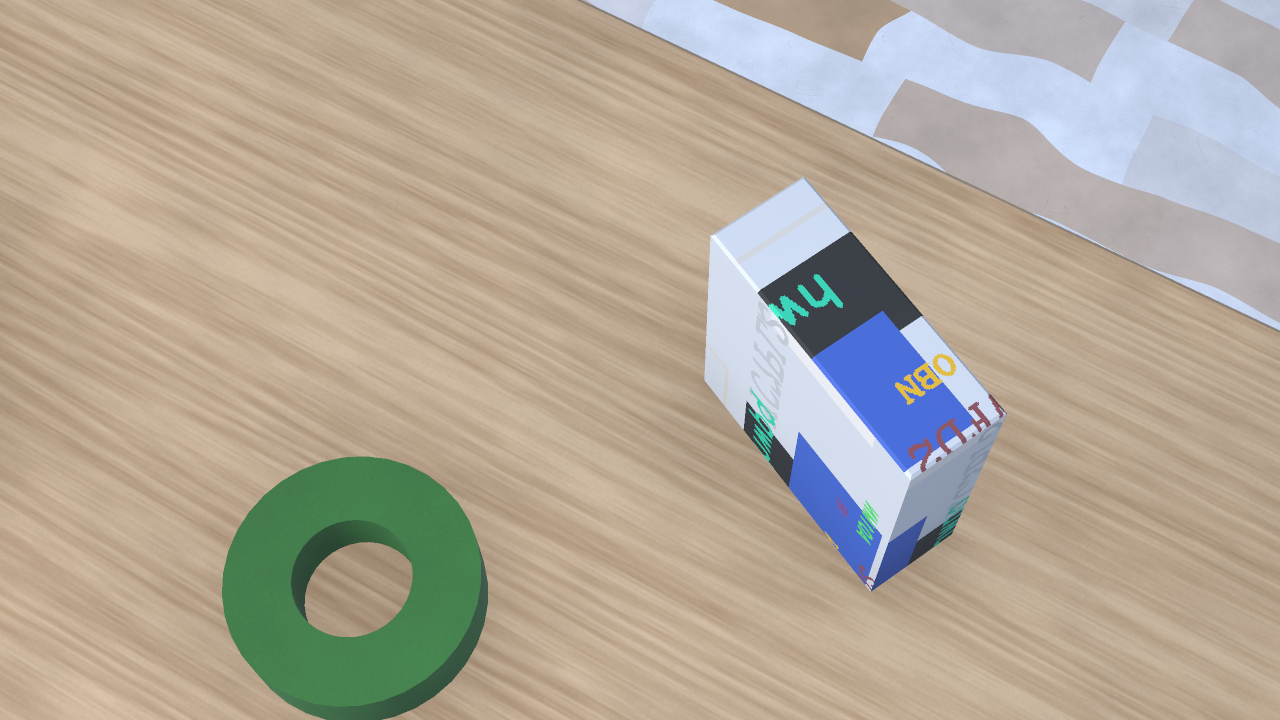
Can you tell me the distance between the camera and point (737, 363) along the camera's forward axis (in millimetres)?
468

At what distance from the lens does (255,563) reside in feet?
1.53

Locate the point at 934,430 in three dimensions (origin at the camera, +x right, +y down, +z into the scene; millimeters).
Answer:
(67, 16, 404)

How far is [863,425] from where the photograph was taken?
40.7 centimetres

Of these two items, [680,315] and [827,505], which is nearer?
[827,505]

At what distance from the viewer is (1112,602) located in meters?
0.48

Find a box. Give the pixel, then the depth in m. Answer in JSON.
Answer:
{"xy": [843, 383], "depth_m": 0.409}

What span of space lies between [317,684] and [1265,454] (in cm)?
26.7

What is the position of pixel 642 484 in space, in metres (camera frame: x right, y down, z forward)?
(0.001, 0.035, 0.495)

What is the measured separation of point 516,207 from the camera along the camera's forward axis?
532mm

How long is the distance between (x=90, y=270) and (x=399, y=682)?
0.541ft

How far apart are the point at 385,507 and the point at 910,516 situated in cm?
14.0

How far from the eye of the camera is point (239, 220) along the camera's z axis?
0.53 m

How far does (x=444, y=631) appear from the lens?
459 millimetres

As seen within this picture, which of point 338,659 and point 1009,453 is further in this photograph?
point 1009,453

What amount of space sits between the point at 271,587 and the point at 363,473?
0.04m

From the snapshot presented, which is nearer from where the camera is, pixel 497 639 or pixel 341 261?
pixel 497 639

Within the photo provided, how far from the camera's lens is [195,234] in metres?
0.53
